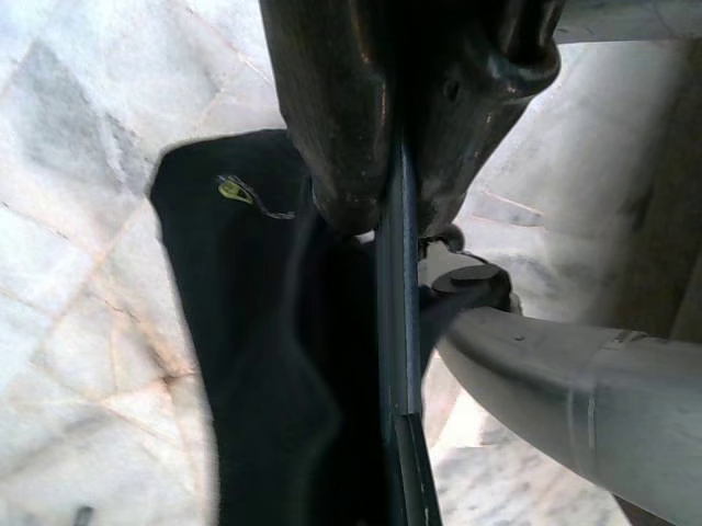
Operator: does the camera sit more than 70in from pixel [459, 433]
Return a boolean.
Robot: False
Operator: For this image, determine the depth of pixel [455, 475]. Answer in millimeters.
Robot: 933mm.
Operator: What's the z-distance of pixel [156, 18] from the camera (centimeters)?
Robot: 64.5cm.
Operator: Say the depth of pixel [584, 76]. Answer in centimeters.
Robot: 73.2cm.
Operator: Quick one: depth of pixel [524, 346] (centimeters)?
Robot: 29.4cm.
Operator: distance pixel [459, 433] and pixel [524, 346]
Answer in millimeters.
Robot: 679mm.
